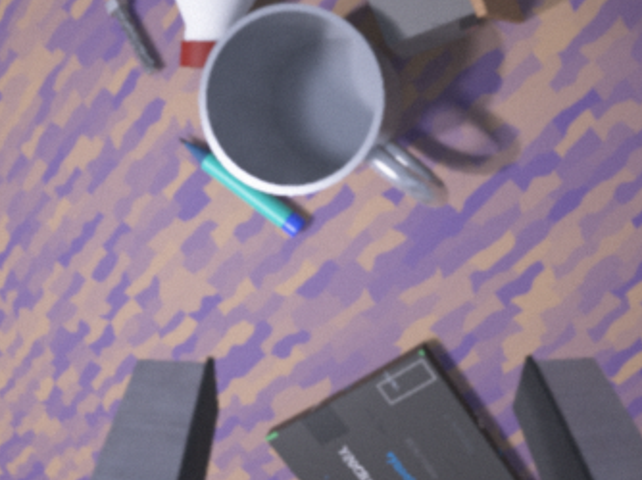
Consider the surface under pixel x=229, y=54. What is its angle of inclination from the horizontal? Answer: Approximately 89 deg
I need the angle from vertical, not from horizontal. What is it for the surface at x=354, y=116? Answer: Approximately 90 deg
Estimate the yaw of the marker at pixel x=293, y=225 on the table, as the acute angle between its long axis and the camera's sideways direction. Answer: Approximately 35 deg
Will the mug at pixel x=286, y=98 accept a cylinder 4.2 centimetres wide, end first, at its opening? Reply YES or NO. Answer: YES
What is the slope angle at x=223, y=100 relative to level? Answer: Approximately 90 deg
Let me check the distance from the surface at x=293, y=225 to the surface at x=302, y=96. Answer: Approximately 7.0 centimetres
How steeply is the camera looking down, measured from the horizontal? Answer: Approximately 71 deg
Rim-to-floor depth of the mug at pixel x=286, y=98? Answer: Approximately 8.0 centimetres
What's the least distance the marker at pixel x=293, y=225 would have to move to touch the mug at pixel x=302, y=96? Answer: Approximately 2.4 centimetres
